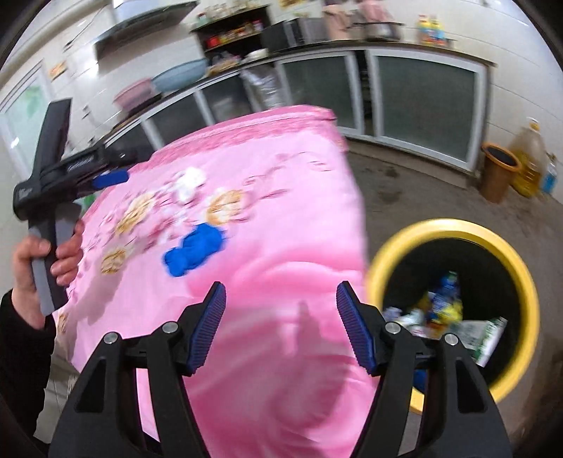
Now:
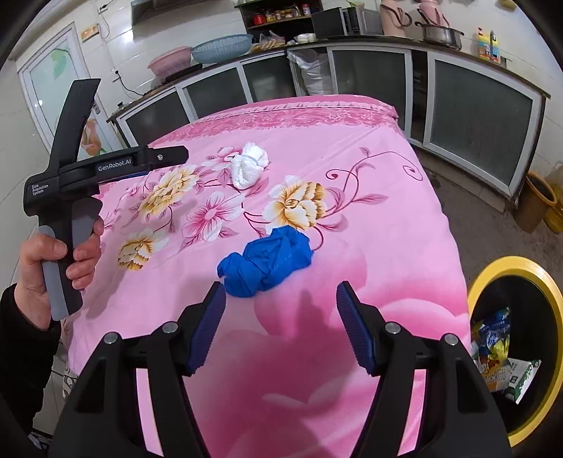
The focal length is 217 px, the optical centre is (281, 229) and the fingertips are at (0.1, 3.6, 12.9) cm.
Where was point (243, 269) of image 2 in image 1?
[178, 257]
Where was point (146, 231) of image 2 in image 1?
[120, 245]
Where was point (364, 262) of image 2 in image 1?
[262, 240]
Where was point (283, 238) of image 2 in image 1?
[199, 231]
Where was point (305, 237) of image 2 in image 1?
[218, 229]
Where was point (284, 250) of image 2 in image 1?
[200, 239]
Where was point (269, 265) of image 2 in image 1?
[191, 251]
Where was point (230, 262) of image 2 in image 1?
[171, 254]
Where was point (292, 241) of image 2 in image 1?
[205, 233]
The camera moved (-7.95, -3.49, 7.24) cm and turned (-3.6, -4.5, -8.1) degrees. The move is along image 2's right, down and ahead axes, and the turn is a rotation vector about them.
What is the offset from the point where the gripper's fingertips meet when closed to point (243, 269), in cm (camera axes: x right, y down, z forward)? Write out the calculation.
In image 1: (178, 257)
Lens distortion: too large to triangulate
Estimated depth ≈ 18.5 cm
Right of the camera = (x - centre x) × depth / focal length = (243 - 281) × 18.5 / 217 = -3.2 cm
Down from the camera = (y - centre y) × depth / focal length = (269 - 229) × 18.5 / 217 = 3.4 cm
Offset = (right, down, depth) - fingertips = (-3.2, 3.4, 18.5) - (0.1, 3.6, 12.9) = (-3.3, -0.2, 5.6) cm
Between the fingers? no
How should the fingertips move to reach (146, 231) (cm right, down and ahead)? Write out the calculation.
In image 1: (120, 245)
Lens distortion: too large to triangulate
Estimated depth ≈ 28.6 cm
Right of the camera ≈ -20.8 cm
Down from the camera ≈ 0.3 cm
Offset = (right, down, depth) - fingertips = (-20.8, 0.3, 28.6) - (0.1, 3.6, 12.9) = (-20.9, -3.3, 15.7) cm
Between the fingers? no
